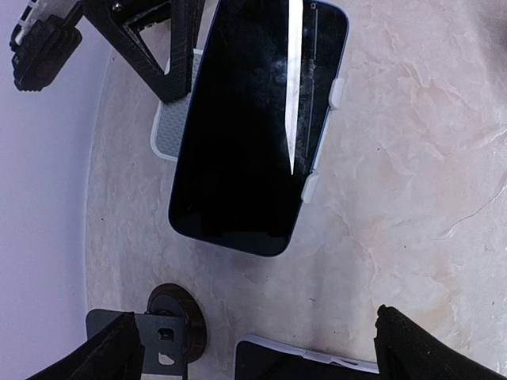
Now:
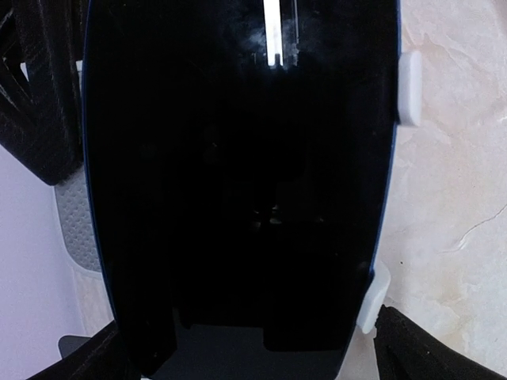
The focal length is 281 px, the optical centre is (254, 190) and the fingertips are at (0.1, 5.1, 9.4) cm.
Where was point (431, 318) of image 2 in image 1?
[427, 292]
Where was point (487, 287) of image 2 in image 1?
[470, 268]
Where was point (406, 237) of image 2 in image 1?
[409, 227]
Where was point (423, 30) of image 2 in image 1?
[430, 76]
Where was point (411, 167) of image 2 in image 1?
[414, 176]
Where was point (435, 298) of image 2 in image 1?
[430, 275]
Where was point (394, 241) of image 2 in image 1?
[400, 229]
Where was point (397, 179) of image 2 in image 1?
[404, 184]
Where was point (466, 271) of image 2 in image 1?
[453, 255]
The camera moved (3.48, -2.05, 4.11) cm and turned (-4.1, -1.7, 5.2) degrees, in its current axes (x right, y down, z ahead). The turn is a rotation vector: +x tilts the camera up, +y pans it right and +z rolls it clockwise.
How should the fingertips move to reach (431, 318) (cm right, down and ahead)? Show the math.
Same point in image 1: (427, 292)
Lens distortion: too large to triangulate
Depth: about 11.6 cm
Right of the camera: about 9.3 cm
Down from the camera: about 6.7 cm
From the fingertips = (right, down, depth) - fingertips = (9.3, 6.7, 11.6) - (0.1, 5.1, 9.4) = (9.2, 1.6, 2.2) cm
Between the fingers? no
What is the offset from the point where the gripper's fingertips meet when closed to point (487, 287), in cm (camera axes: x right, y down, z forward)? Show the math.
Same point in image 1: (470, 268)
Lens distortion: too large to triangulate
Depth: about 10.0 cm
Right of the camera: about 11.7 cm
Down from the camera: about 4.9 cm
From the fingertips = (right, down, depth) - fingertips = (11.7, 4.9, 10.0) - (0.1, 5.1, 9.4) = (11.6, -0.2, 0.6) cm
Between the fingers? no
